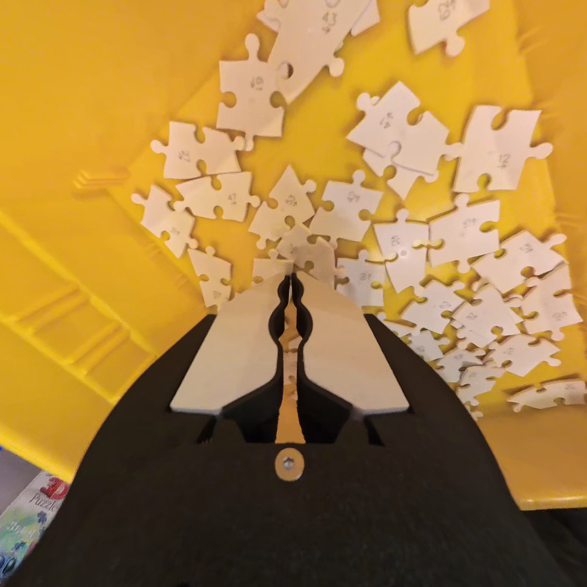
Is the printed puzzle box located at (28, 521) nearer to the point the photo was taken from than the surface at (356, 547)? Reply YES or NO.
NO
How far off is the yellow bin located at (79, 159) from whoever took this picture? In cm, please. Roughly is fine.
10 cm
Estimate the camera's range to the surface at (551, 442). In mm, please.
151 mm
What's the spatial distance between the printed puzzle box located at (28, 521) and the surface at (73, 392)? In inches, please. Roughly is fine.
19 in
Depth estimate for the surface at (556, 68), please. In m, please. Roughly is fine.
0.08 m
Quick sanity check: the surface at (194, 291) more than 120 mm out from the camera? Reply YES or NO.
YES
